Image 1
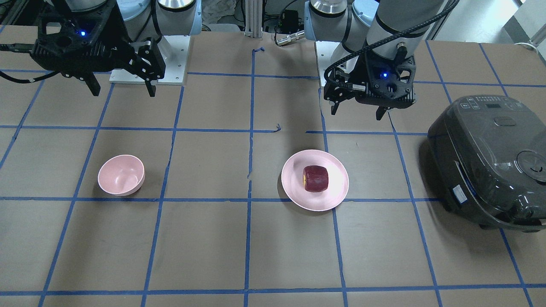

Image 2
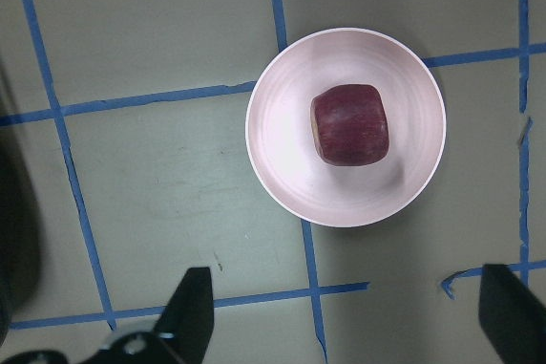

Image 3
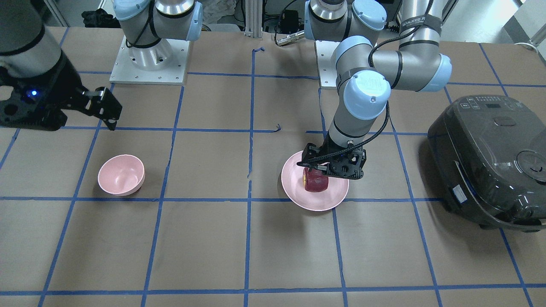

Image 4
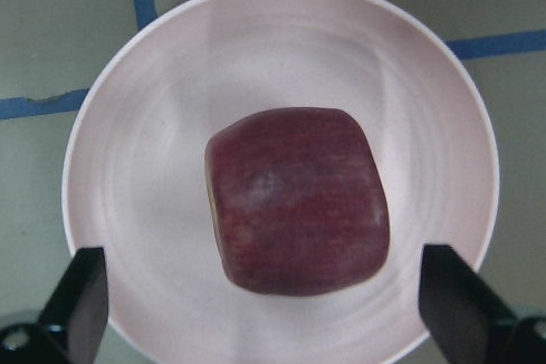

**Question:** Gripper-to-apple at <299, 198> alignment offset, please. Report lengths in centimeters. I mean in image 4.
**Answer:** Correction is 1.3 cm to the right and 1.5 cm up.

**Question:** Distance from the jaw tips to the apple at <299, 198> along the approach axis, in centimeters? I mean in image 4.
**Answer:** Around 1.7 cm to go.

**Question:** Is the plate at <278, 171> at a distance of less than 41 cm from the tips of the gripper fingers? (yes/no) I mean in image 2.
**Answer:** yes

